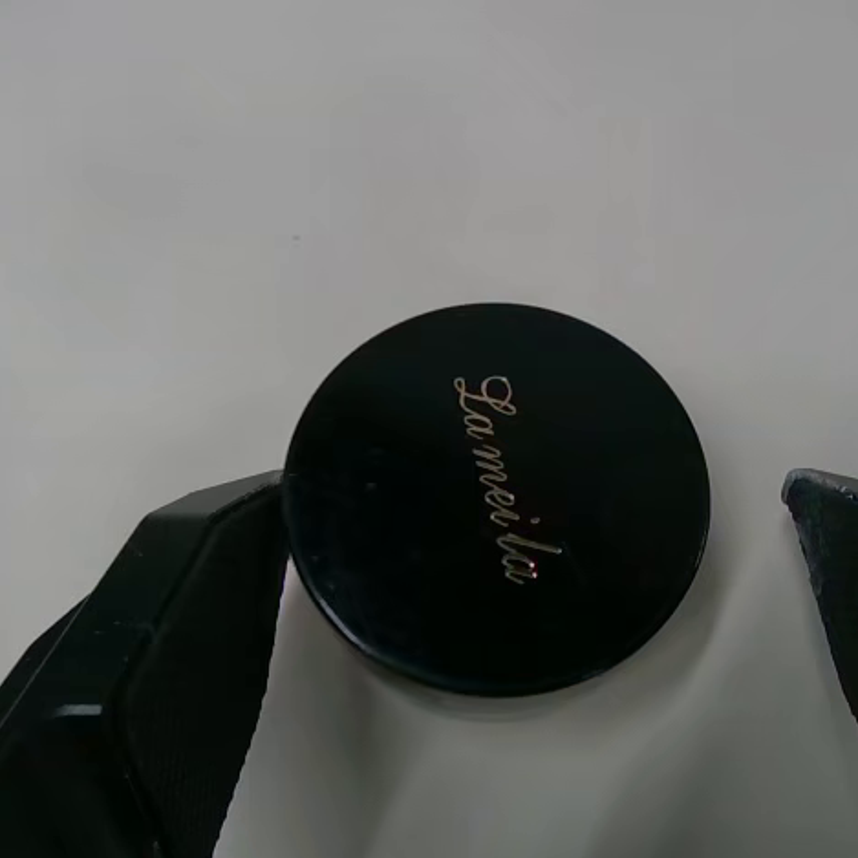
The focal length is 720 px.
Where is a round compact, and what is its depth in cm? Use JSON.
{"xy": [498, 498], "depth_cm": 8.3}
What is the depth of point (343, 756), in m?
0.096
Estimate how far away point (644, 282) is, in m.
0.135
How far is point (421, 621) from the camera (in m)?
0.078
